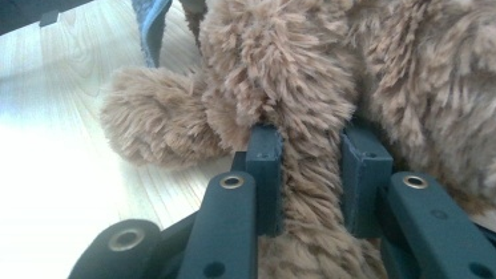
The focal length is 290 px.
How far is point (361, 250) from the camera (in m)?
0.081
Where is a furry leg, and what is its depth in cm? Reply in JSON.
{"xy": [158, 133], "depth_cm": 14.3}
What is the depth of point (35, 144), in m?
0.211
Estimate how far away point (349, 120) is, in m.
0.090
